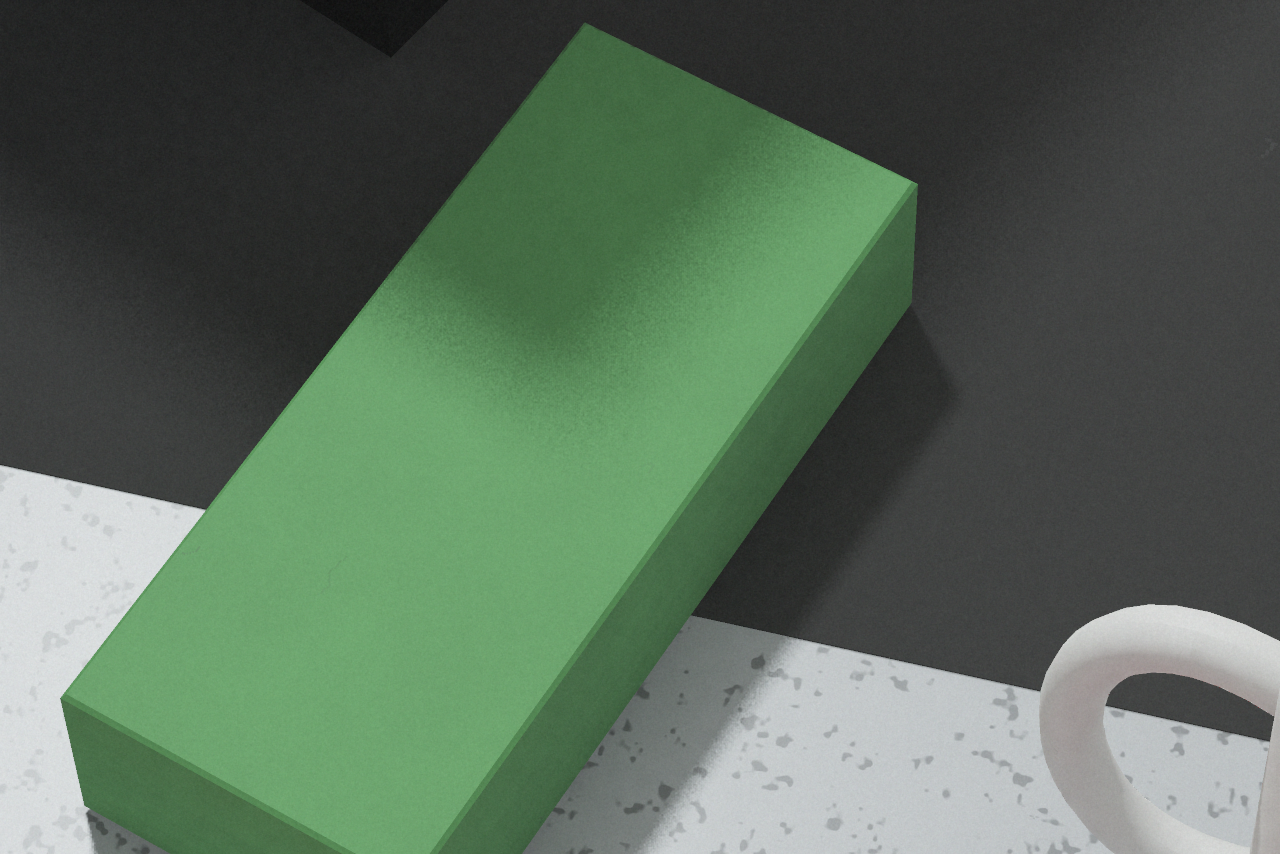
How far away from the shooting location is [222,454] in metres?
0.863

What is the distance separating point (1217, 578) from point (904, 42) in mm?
124

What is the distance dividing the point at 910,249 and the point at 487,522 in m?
0.098

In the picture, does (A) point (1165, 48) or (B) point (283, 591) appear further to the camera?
(A) point (1165, 48)

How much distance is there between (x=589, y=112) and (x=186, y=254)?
8.1cm

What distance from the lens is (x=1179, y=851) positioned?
0.785 metres

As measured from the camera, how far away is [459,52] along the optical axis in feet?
2.982

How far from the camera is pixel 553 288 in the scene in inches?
32.90

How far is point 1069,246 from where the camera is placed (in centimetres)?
88.4

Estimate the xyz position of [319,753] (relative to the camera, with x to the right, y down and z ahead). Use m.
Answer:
(-0.050, 0.051, 0.789)

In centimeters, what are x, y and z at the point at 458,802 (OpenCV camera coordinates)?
(-2.8, 5.8, 78.4)

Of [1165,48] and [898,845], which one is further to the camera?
[1165,48]

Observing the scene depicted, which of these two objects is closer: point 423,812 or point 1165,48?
point 423,812

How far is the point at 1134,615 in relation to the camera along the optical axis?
0.738 meters

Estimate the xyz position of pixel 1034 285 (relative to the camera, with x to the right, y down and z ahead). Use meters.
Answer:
(0.069, -0.025, 0.880)

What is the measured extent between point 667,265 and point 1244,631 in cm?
14.6

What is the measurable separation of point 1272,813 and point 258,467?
185mm

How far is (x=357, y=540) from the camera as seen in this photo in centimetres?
81.0

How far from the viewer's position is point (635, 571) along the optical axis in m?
0.806

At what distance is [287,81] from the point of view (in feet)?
2.972

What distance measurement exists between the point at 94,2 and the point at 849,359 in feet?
0.528
